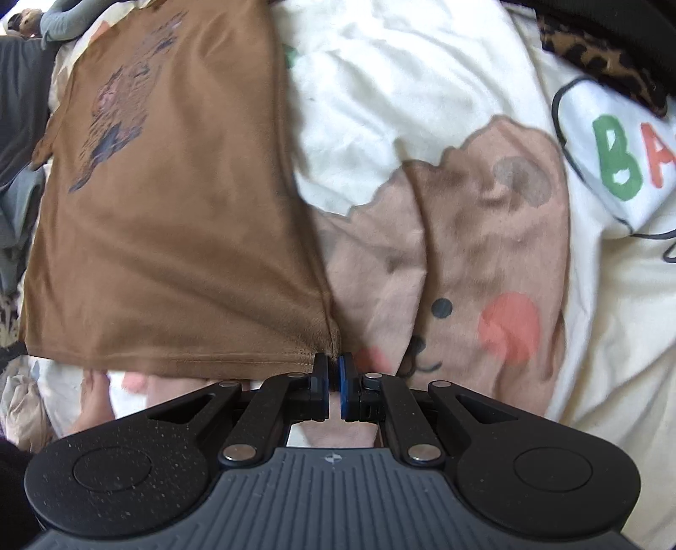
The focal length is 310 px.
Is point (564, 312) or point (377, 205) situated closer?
point (564, 312)

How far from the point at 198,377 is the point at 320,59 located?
8.63 inches

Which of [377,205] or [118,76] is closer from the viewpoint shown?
[377,205]

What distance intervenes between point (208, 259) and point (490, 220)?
154mm

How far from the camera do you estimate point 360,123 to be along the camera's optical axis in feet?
0.504

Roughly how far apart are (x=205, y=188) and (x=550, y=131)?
199 millimetres

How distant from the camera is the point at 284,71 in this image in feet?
0.600

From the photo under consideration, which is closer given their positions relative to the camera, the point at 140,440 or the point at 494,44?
the point at 140,440

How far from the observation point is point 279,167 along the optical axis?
173 millimetres

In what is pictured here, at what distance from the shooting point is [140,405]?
8.49 inches

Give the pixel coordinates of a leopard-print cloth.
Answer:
(600, 54)

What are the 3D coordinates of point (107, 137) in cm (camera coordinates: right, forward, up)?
(-28.3, 28.2, 17.9)

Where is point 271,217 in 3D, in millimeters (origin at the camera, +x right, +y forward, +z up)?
(-35, 167, 35)

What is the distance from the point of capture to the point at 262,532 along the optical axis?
0.112 ft

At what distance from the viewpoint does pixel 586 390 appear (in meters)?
0.099

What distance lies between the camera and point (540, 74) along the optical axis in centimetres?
11.4

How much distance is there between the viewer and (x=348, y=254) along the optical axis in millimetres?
164

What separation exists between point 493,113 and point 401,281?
0.099m
